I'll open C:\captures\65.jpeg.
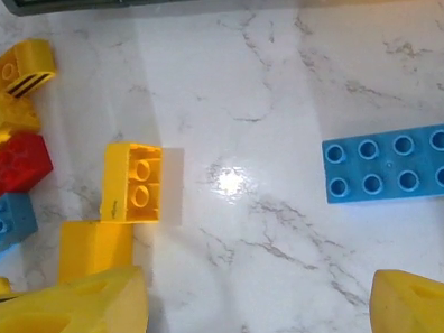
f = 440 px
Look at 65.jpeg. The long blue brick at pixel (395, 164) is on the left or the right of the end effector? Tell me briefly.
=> Right, as far as I can tell.
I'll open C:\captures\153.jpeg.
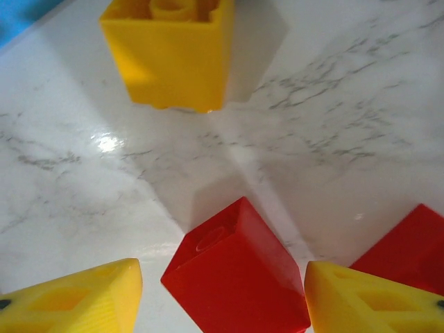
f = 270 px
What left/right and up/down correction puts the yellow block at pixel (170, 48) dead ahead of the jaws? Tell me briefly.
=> 1.4 cm left and 7.0 cm up to line up with the yellow block at pixel (170, 48).
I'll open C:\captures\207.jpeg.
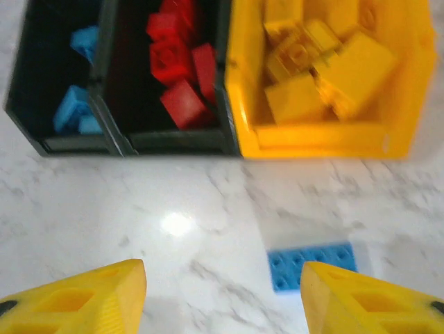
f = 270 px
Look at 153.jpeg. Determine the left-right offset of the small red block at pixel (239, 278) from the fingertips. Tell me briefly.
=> Something like 0.5 cm right.
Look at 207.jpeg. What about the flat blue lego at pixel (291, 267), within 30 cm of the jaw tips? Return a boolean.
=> true
